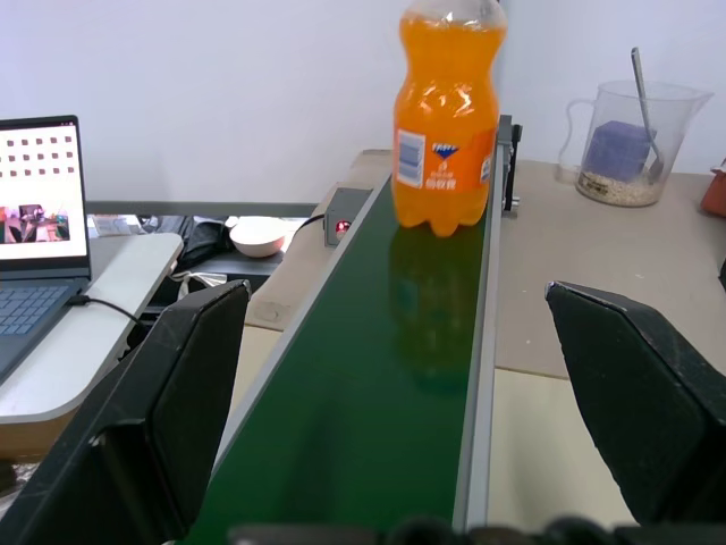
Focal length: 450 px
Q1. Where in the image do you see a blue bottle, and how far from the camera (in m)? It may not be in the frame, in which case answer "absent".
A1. absent

